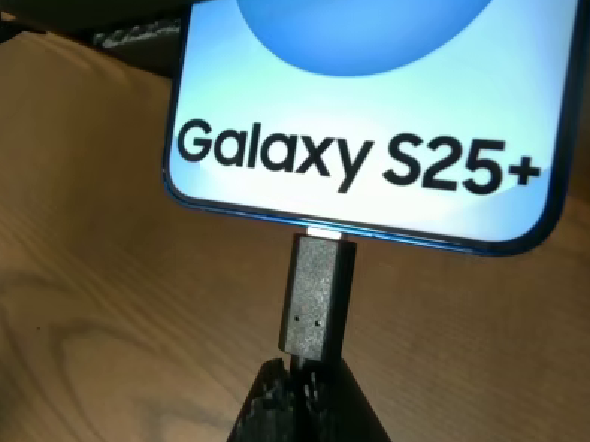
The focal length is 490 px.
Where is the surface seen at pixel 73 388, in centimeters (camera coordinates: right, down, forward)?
(-16.9, 12.8, 36.5)

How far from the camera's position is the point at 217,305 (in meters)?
0.347

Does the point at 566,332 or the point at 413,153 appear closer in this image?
the point at 413,153

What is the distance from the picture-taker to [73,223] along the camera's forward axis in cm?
42.1

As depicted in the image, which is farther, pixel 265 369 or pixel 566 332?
pixel 566 332

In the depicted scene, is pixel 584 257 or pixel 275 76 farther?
pixel 584 257

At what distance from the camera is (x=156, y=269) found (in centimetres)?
37.5

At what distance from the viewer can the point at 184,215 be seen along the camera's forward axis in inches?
15.10

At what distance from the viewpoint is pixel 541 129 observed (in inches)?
2.88

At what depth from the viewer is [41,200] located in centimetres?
44.4

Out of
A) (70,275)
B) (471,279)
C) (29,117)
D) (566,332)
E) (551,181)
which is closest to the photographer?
(551,181)

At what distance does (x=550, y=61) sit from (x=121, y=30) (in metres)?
0.088

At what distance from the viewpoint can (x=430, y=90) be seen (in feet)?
0.260

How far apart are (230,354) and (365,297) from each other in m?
0.100

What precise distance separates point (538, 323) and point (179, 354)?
0.234m

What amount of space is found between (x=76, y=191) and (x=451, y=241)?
1.374 ft

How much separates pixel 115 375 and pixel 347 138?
33.4 cm

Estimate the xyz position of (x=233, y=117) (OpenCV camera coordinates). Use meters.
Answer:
(-0.012, -0.019, 0.091)

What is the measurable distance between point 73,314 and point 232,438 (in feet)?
1.204

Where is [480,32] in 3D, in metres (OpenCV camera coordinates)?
(0.029, -0.030, 0.077)

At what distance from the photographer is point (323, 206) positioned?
8.5cm

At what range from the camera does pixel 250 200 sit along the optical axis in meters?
0.089

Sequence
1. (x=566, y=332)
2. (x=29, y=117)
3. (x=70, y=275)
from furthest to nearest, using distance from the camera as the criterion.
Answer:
1. (x=29, y=117)
2. (x=70, y=275)
3. (x=566, y=332)
